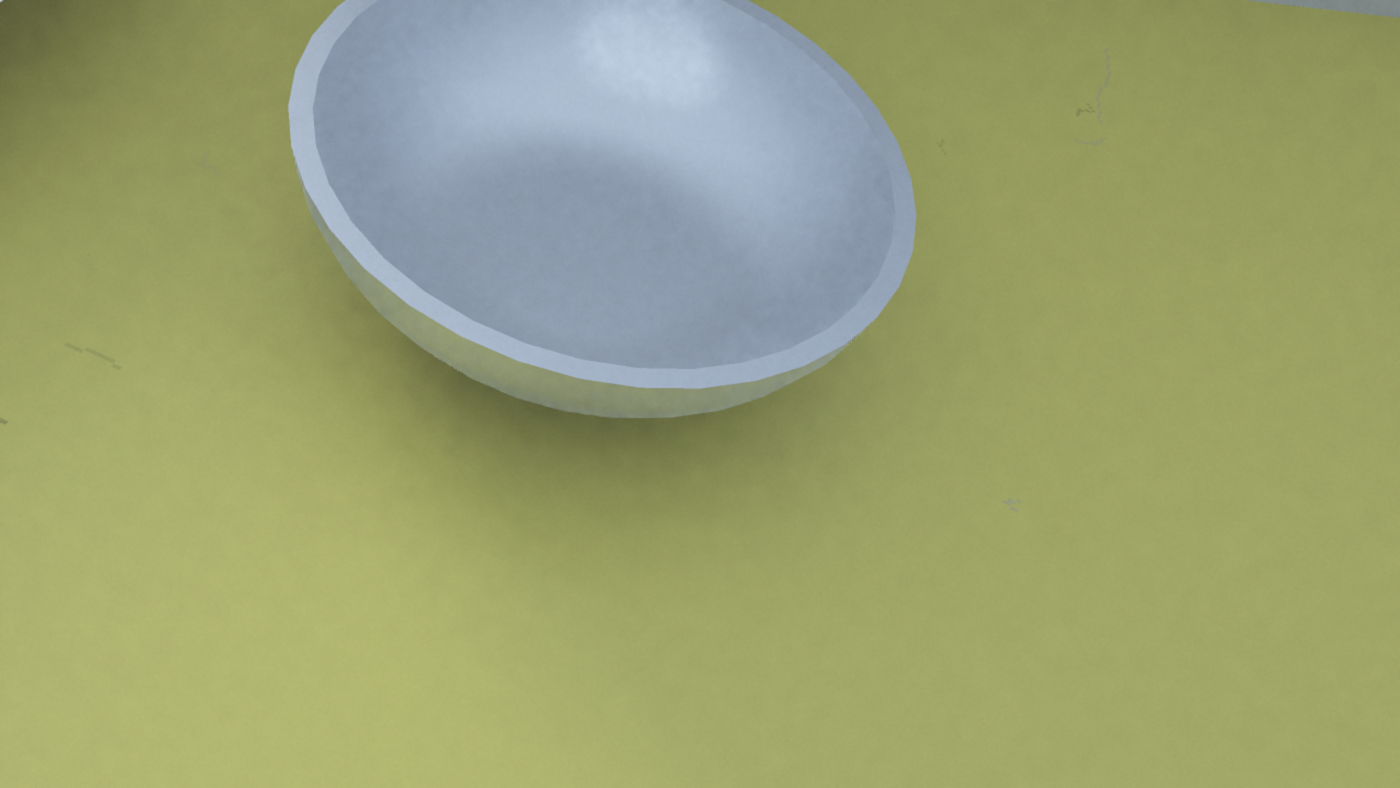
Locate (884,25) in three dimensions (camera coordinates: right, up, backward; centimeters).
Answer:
(3.2, 6.4, -31.2)

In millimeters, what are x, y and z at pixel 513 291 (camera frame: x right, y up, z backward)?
(-25, 14, -244)

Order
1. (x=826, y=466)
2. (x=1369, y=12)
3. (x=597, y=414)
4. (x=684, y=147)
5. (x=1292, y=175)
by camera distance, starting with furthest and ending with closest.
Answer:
(x=1369, y=12) → (x=1292, y=175) → (x=684, y=147) → (x=826, y=466) → (x=597, y=414)

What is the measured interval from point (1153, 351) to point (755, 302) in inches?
2.58

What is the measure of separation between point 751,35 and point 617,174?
0.028m

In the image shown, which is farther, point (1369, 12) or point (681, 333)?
point (1369, 12)

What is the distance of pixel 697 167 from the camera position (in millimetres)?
267

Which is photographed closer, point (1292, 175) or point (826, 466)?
point (826, 466)

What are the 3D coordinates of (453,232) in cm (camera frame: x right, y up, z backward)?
(-3.4, 2.2, -24.8)

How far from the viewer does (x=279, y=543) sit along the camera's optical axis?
0.214 meters

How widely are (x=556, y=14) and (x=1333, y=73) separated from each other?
158 mm

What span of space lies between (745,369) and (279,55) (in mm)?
98

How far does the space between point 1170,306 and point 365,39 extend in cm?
12.9

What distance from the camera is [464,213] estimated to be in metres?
0.251

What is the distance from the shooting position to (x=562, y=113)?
267 mm

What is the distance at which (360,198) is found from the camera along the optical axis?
240mm

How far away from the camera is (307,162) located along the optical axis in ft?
0.723

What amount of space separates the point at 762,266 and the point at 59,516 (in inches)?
3.98

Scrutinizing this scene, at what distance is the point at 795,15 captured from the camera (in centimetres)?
30.7

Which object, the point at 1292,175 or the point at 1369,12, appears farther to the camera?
the point at 1369,12

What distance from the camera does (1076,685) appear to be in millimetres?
230

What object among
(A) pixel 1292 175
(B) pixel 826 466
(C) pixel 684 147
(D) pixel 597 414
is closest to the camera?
(D) pixel 597 414

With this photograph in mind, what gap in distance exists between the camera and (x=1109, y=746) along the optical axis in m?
0.225
